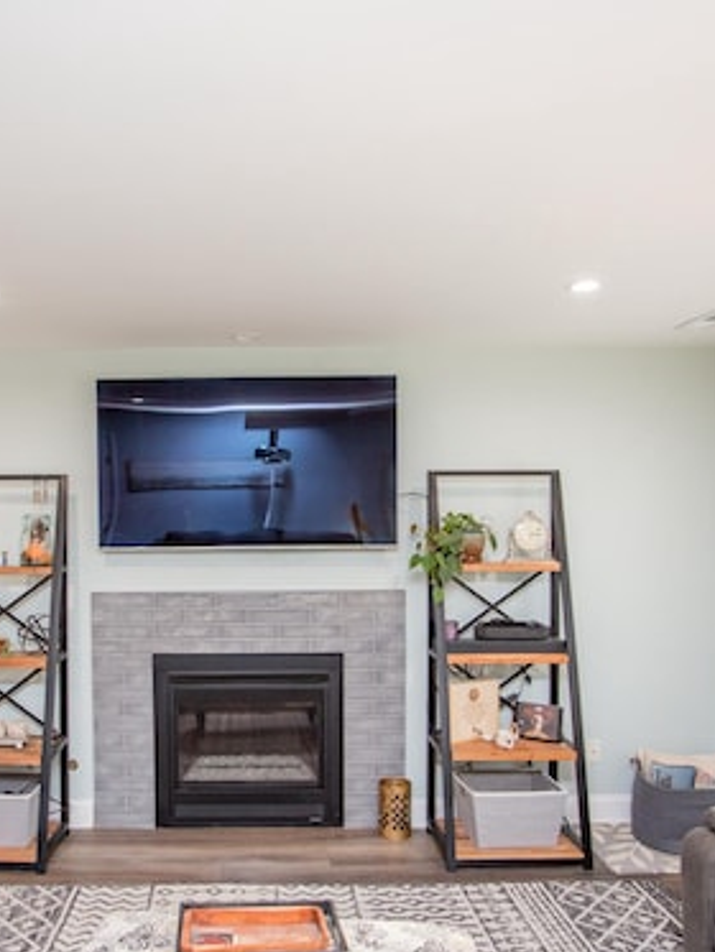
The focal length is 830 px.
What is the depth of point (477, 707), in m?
4.05
